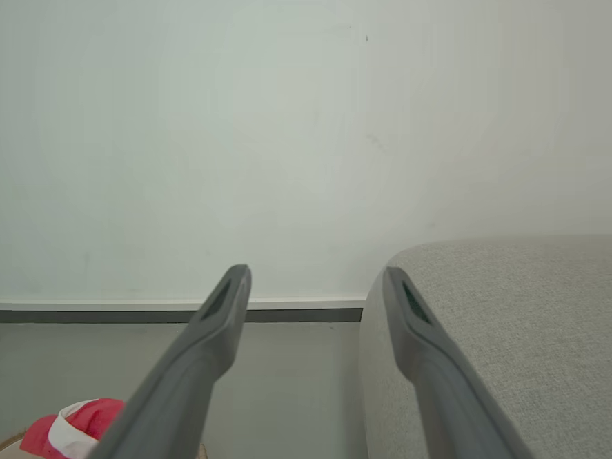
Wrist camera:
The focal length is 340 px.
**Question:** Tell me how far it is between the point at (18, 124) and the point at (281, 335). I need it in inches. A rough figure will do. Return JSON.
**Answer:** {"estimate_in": 26}

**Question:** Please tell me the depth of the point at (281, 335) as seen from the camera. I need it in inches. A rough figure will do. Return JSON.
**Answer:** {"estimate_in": 31}

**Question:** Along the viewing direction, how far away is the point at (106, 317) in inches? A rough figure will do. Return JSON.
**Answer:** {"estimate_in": 33}

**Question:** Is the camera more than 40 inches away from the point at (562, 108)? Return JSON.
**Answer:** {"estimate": false}

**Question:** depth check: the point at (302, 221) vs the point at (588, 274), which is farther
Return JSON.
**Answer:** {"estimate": "point at (302, 221)"}

